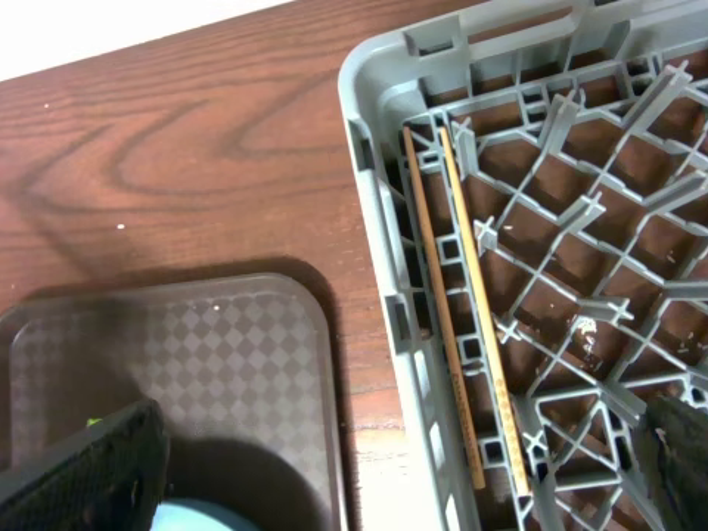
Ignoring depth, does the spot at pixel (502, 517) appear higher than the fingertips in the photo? No.
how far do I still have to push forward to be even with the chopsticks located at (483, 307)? 0.194 m ahead.
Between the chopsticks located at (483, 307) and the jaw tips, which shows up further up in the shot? The chopsticks located at (483, 307) is further up in the shot.
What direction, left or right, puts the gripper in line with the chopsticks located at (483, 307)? My answer: right.
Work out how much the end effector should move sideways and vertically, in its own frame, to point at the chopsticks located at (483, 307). It's 0.055 m to the right and 0.080 m down.
